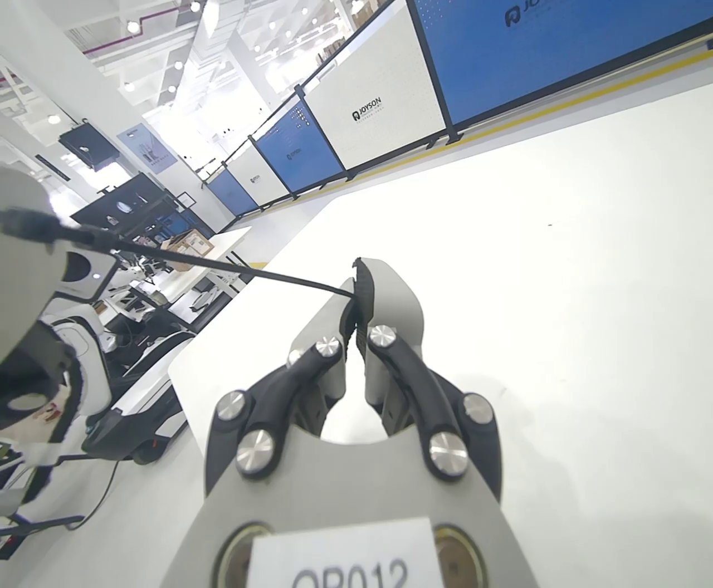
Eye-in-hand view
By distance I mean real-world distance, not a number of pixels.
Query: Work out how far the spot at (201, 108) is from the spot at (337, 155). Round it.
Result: My estimate is 369 cm.
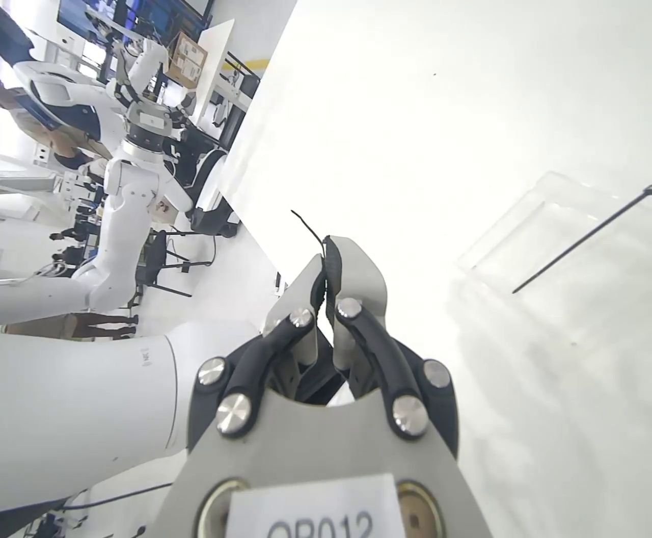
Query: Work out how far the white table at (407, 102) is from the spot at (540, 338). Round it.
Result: My estimate is 30 cm.
